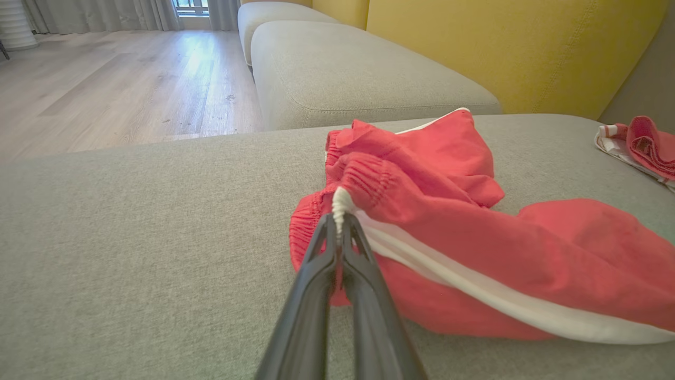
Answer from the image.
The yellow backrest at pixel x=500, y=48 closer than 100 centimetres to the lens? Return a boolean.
True
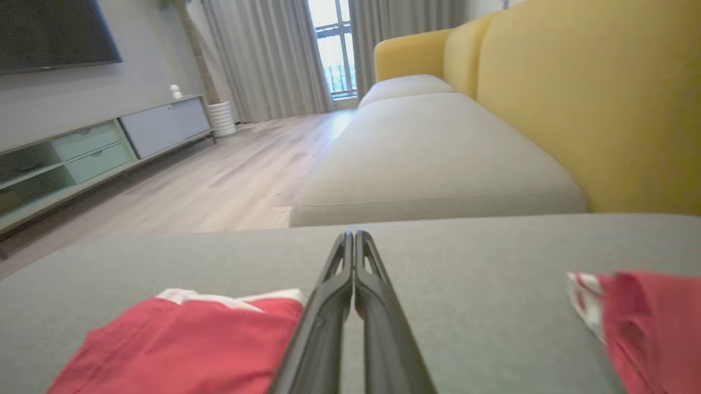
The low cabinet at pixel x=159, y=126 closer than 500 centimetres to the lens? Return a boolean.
True
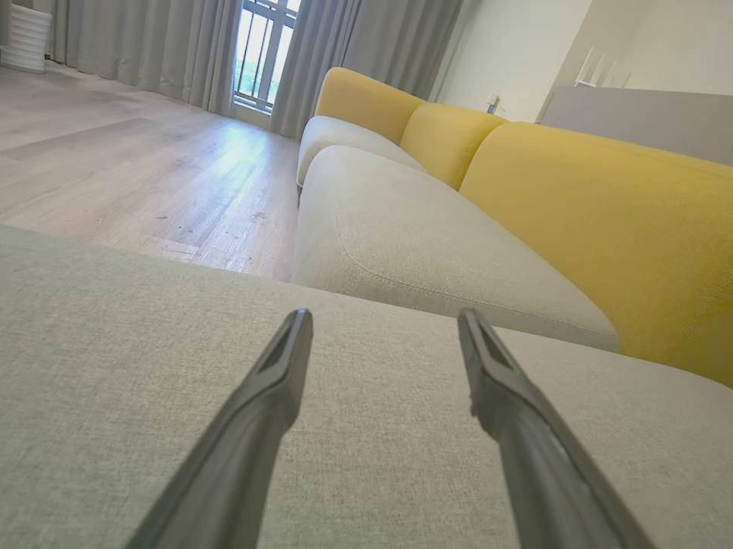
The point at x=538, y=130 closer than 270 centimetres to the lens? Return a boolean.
True
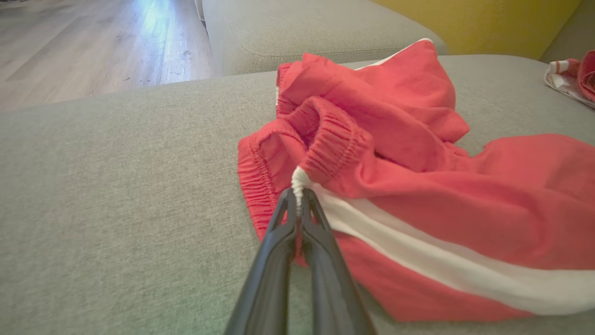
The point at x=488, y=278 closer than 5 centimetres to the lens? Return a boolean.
False
